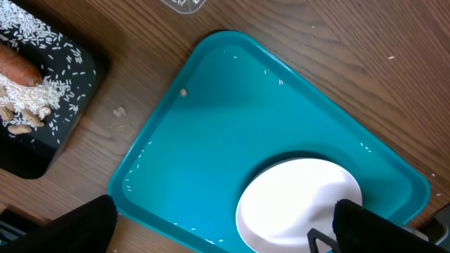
Question: If the end effector wanted to touch the carrot, how should it shift along each of its own axes? Measure in inches. Digits only. Use signs: + is right and up and forward.
Answer: [-9.0, 0.8, 7.1]

Question: distance left right from fingers to the teal tray at (249,121)? Measure in inches. Digits only. Positive means right.
Answer: 1.2

Question: By how much should the gripper move forward to bring its tips level with the black tray at (29,155)? Measure in inches. Digits only.
Answer: 7.1

Question: Which way, and how far, should the hand shift sideways to be centered on the black tray at (29,155)? Measure in inches. Digits only. Positive means right.
Answer: -10.3

